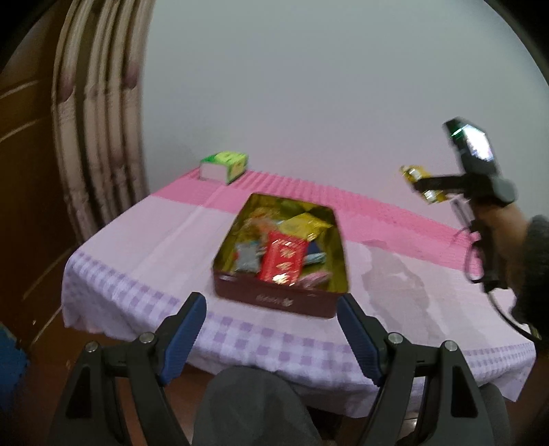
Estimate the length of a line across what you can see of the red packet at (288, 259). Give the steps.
Real size ≈ 5.4 cm
Endpoints: (265, 254), (302, 263)
Size in the image = √((302 - 265)² + (263 - 254)²) = 38 px
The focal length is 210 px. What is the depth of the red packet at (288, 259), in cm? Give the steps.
Depth = focal length · real size / size in the image = 210 · 5.4 / 38 = 29.8 cm
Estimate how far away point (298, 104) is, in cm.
55.0
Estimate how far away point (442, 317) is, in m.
0.26
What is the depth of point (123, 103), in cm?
57.8
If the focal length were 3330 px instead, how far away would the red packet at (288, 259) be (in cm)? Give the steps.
Depth = focal length · real size / size in the image = 3330 · 5.4 / 38 = 473.2 cm
